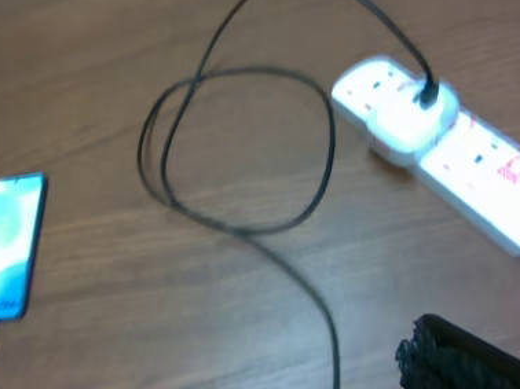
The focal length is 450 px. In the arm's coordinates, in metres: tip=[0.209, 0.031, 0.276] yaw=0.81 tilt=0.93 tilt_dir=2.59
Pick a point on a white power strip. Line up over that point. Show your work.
White power strip: at (498, 183)
Spot straight below the gripper: (299, 382)
Error right in the image ≈ 0.165 m
Error up in the image ≈ 0.137 m
Image right, in the arm's axes = (cos(yaw), sin(yaw)) = (cos(0.81), sin(0.81)) = (0.689, 0.724)
Image up, in the arm's axes = (-sin(yaw), cos(yaw)) = (-0.724, 0.689)
Move = error right * image right + error up * image up = 0.165 * (0.689, 0.724) + 0.137 * (-0.724, 0.689) = (0.014, 0.214) m
Goal = tip + move = (0.209, 0.031) + (0.014, 0.214) = (0.223, 0.245) m
Distance to move = sqrt(0.014^2 + 0.214^2) = 0.214 m
Lined up before moving (within 0.02 m)? 0.214 >= 0.02, so no
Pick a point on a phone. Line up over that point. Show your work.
Phone: at (0, 272)
Spot straight below the gripper: (299, 382)
Error right in the image ≈ -0.293 m
Error up in the image ≈ 0.103 m
Image right, in the arm's axes = (cos(yaw), sin(yaw)) = (cos(0.81), sin(0.81)) = (0.689, 0.724)
Image up, in the arm's axes = (-sin(yaw), cos(yaw)) = (-0.724, 0.689)
Move = error right * image right + error up * image up = -0.293 * (0.689, 0.724) + 0.103 * (-0.724, 0.689) = (-0.276, -0.141) m
Goal = tip + move = (0.209, 0.031) + (-0.276, -0.141) = (-0.067, -0.110) m
Distance to move = sqrt((-0.276)^2 + (-0.141)^2) = 0.310 m
Lined up before moving (within 0.02 m)? 0.310 >= 0.02, so no
